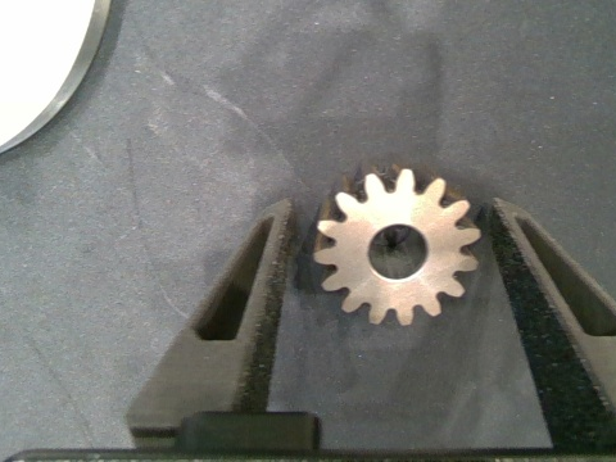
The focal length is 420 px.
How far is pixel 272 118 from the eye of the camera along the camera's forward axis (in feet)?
0.392

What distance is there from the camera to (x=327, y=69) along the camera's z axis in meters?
0.114

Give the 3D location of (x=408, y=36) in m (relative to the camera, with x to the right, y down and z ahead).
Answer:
(0.027, -0.052, 0.109)

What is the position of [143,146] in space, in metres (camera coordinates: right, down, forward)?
(-0.047, -0.024, 0.125)

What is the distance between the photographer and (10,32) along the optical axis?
0.110 meters

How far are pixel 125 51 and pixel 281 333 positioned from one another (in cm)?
9.5

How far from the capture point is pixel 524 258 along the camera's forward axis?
0.090 metres

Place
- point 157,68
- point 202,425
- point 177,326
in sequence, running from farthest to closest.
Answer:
point 177,326
point 157,68
point 202,425

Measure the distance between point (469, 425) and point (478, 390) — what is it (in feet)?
0.052

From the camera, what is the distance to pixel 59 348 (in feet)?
0.493

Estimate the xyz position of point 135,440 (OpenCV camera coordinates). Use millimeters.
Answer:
(-26, 32, 67)

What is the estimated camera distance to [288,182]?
12.5 cm

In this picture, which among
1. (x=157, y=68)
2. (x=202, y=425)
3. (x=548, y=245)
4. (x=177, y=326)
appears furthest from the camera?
(x=177, y=326)

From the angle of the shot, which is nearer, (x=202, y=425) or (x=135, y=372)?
(x=202, y=425)

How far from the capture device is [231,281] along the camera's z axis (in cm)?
9.5

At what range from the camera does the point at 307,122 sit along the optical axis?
0.390 feet

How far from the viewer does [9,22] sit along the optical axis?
0.110 m

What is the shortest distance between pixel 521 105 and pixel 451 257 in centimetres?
5.1

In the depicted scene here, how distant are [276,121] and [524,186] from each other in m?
0.076

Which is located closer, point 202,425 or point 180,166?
point 202,425

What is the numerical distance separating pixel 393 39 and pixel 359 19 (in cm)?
1.0

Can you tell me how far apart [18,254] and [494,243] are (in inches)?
5.68

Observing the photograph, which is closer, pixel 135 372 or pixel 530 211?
pixel 530 211
